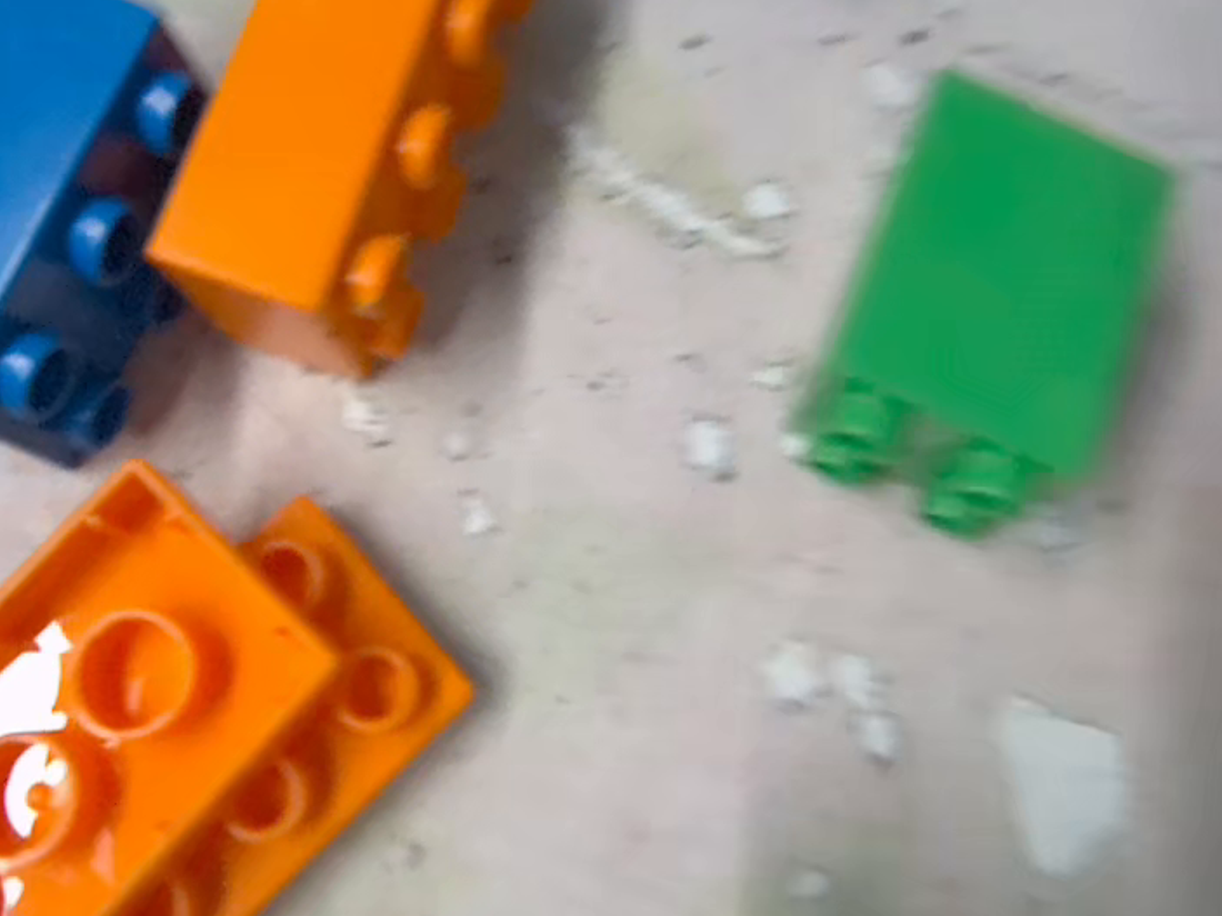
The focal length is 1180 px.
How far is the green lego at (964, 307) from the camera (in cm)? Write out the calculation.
True span: about 3.2 cm
Endpoints: (862, 264), (1125, 374)
Apparent span = sqrt((1125 - 862)^2 + (374 - 264)^2) = 285 px
Distance from the camera = focal length * true span / apparent span = 1180 * 3.2 / 285 = 13.2 cm
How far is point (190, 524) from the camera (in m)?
0.13
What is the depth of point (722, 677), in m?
0.15
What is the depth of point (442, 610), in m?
0.15
